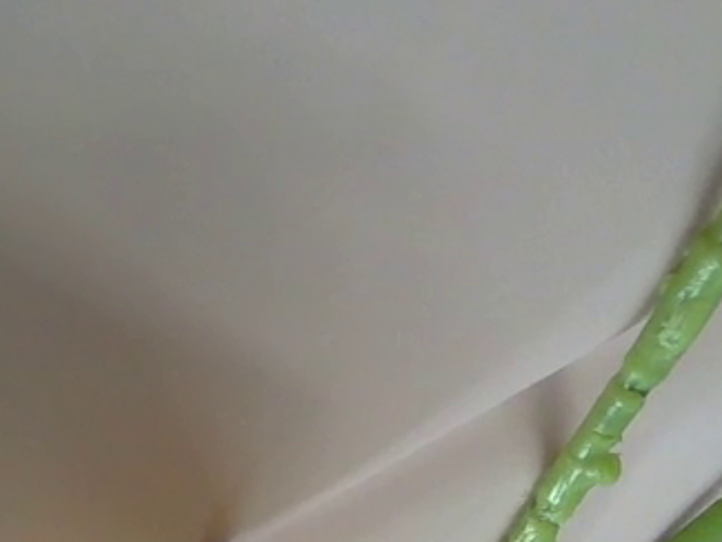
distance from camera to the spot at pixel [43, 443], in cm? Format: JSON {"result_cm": 8.0}
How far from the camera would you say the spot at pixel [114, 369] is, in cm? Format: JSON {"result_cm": 8.0}
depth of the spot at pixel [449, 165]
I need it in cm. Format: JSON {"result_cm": 8.9}
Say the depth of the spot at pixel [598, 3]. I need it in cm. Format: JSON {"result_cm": 8.7}
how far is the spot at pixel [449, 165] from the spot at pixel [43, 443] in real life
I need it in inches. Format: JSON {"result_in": 1.9}
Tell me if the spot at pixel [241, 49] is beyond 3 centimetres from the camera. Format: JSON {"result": true}
